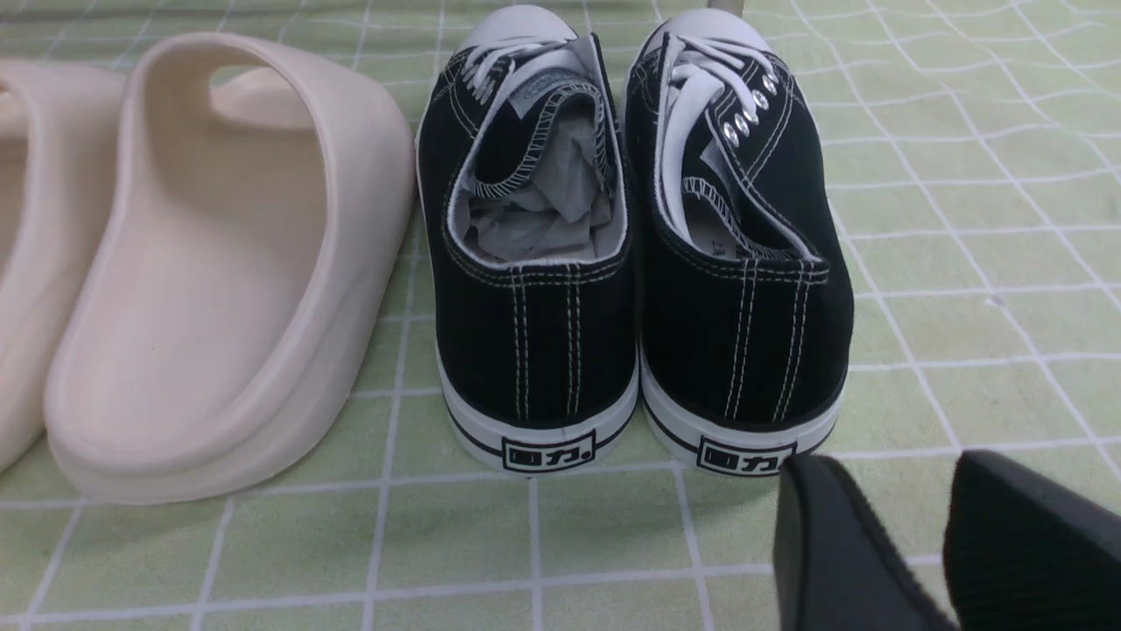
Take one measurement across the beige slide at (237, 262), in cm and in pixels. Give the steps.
Real size ≈ 16.0 cm
Opposite edges: (174, 501), (295, 50)
Size in the image = √((295 - 174)² + (501 - 50)²) = 467 px
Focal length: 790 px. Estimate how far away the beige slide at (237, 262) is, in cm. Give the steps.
Depth = focal length × real size / size in the image = 790 × 16.0 / 467 = 27.1 cm
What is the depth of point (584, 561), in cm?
23.8
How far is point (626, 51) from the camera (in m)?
0.49
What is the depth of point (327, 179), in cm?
26.4
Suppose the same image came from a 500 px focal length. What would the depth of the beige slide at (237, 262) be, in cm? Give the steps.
Depth = focal length × real size / size in the image = 500 × 16.0 / 467 = 17.1 cm
